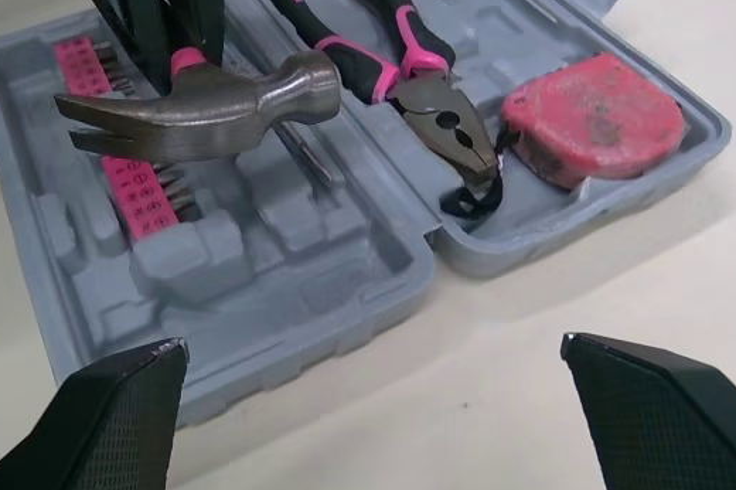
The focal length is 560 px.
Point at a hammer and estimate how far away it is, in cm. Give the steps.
Position in the image: (217, 112)
Endpoints: (82, 122), (339, 79)
Apparent size = √((339 − 82)² + (122 − 79)²) = 261 px
Physical size ≈ 7.1 cm
Distance = focal length × physical size ÷ apparent size = 560 × 7.1 ÷ 261 = 15.2 cm
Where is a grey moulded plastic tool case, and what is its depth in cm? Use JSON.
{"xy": [302, 261], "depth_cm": 18.9}
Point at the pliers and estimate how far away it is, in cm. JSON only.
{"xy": [438, 109], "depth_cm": 22.0}
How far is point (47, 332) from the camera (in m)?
0.172
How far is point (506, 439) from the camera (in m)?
0.165
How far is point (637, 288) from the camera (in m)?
0.191
